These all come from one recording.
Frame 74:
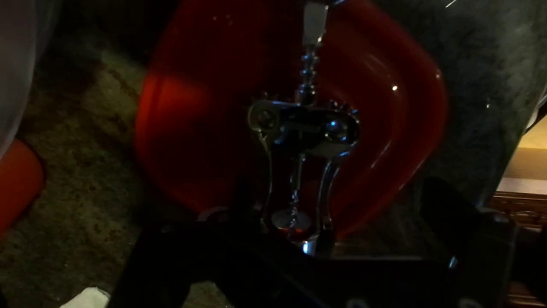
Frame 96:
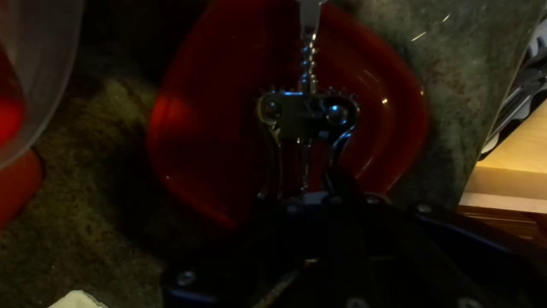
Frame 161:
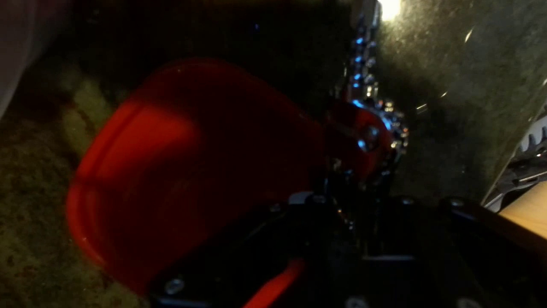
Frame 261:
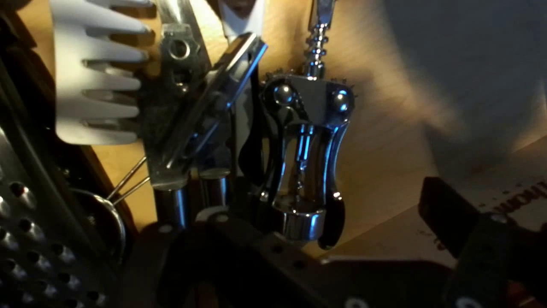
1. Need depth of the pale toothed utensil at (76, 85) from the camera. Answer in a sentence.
Relative to the camera, the pale toothed utensil at (76, 85) sits at a depth of 12.6 centimeters.
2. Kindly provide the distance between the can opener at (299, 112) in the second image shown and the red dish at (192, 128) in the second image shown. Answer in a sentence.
The distance separating the can opener at (299, 112) in the second image shown and the red dish at (192, 128) in the second image shown is roughly 7.0 centimeters.
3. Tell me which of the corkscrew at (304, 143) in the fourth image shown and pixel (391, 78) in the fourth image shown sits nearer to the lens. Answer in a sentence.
From the camera's viewpoint, the closer of the corkscrew at (304, 143) in the fourth image shown and pixel (391, 78) in the fourth image shown is the corkscrew at (304, 143) in the fourth image shown.
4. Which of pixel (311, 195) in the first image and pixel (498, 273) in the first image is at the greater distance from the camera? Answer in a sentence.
Given pixel (311, 195) in the first image and pixel (498, 273) in the first image, the farther one from the lens is pixel (311, 195) in the first image.
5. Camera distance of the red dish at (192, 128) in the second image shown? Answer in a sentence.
The red dish at (192, 128) in the second image shown lies at roughly 19.8 centimeters from the camera.
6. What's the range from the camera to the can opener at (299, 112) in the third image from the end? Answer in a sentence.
The distance between the lens and the can opener at (299, 112) in the third image from the end is 17.3 centimeters.
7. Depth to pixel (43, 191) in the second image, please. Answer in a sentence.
The distance between the lens and pixel (43, 191) in the second image is 23.7 centimeters.
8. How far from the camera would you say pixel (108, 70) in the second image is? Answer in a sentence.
Relative to the camera, pixel (108, 70) in the second image sits at a depth of 19.2 centimeters.
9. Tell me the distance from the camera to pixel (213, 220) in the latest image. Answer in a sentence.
From the look of it, pixel (213, 220) in the latest image is 11.4 centimeters from the camera.
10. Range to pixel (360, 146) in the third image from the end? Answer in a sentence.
Measured from the camera, pixel (360, 146) in the third image from the end is 19.9 centimeters away.
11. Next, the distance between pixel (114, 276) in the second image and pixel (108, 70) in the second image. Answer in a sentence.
Pixel (114, 276) in the second image and pixel (108, 70) in the second image sit about 18.4 centimeters from each other.
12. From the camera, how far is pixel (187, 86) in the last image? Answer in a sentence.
The camera is separated from pixel (187, 86) in the last image by 14.1 centimeters.
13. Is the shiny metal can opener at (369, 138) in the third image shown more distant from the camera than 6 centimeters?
Yes
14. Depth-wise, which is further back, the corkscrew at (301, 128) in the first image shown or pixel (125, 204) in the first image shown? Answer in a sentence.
Of the corkscrew at (301, 128) in the first image shown and pixel (125, 204) in the first image shown, the one farther from the camera is pixel (125, 204) in the first image shown.
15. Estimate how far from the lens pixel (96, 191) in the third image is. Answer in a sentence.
The z-distance from the camera to pixel (96, 191) in the third image is 18.0 centimeters.
